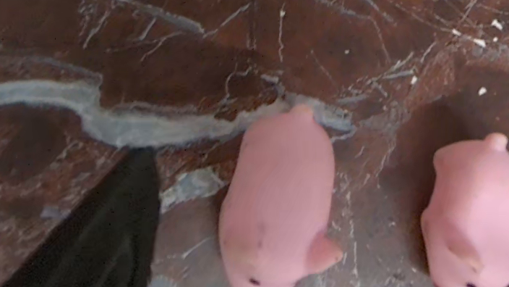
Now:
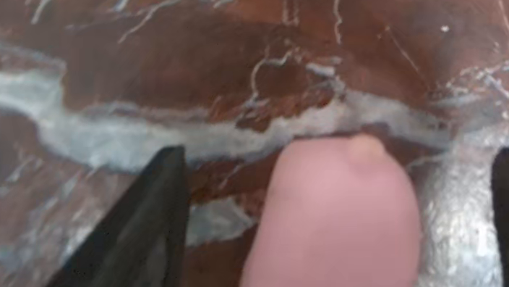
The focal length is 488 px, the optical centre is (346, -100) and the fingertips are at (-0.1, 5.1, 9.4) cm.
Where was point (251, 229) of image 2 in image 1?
[223, 188]
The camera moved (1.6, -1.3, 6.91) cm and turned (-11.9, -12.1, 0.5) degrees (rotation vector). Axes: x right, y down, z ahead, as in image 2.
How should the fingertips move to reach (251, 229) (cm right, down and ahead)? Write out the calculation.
In image 1: (223, 188)
Lens distortion: small
Corrected for the turn = (223, 188) rotated by (11.9, 12.1, -0.5) degrees = (337, 59)
Shift in y = 59 - 229 = -170 px
Pixels from centre = 59 - (-100) = 159 px
Depth = (focal length * move down - pixels from centre * move ahead) / shift = (488 * (-1.3) - 159 * 6.91) / (-170) = (-634.4 - 1098.69) / (-170) = -1733.09 / (-170) = 10.2 cm
Right of the camera ~ -2.0 cm
Down from the camera ~ 6.4 cm
Offset = (right, down, depth) - fingertips = (-2.0, 6.4, 10.2) - (-0.1, 5.1, 9.4) = (-1.9, 1.3, 0.8) cm
Between the fingers? maybe
